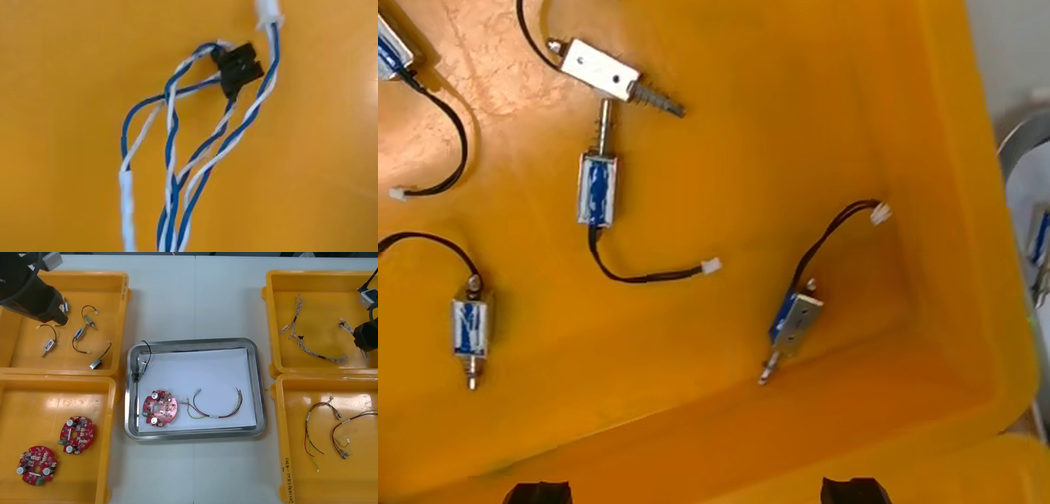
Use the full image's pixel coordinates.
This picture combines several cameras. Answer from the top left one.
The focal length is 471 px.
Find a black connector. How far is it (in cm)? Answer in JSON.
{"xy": [238, 68], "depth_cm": 11.4}
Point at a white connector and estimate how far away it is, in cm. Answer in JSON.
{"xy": [266, 9], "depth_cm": 11.4}
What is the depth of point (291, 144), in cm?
12.4
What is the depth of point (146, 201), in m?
0.127
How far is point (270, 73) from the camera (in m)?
0.119
